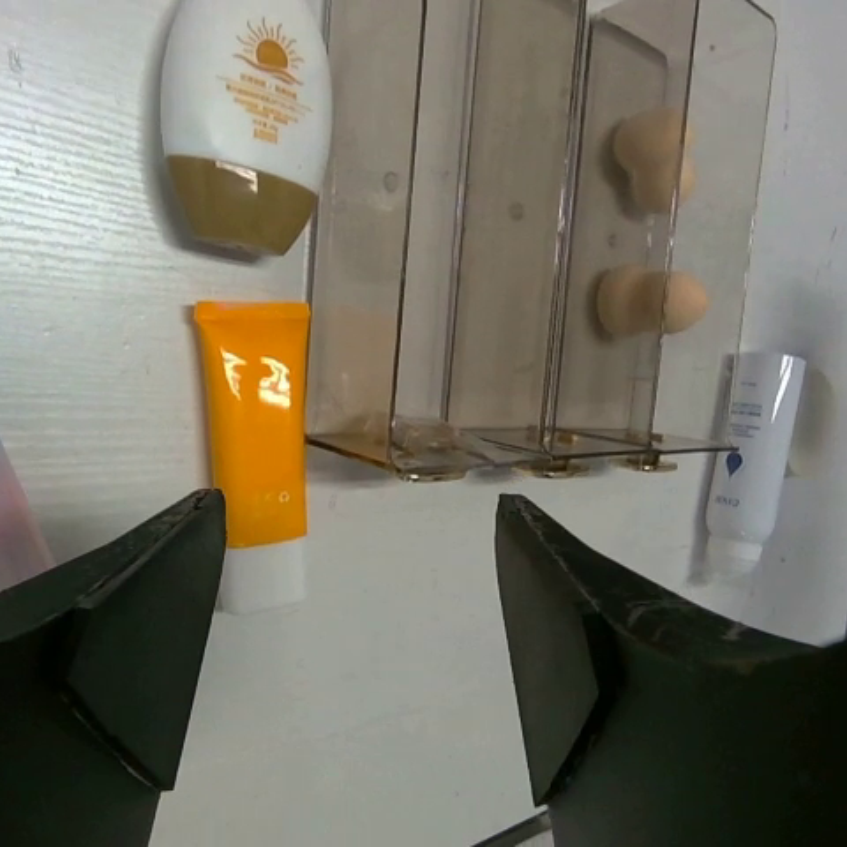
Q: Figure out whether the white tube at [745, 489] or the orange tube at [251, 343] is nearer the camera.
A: orange tube
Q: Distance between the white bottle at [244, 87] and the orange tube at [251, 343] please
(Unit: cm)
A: 8.5
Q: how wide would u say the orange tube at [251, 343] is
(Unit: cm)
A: 3.5
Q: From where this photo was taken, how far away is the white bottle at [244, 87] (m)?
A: 0.225
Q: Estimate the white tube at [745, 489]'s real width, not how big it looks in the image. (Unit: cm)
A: 4.2
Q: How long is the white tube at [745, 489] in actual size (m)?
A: 0.150
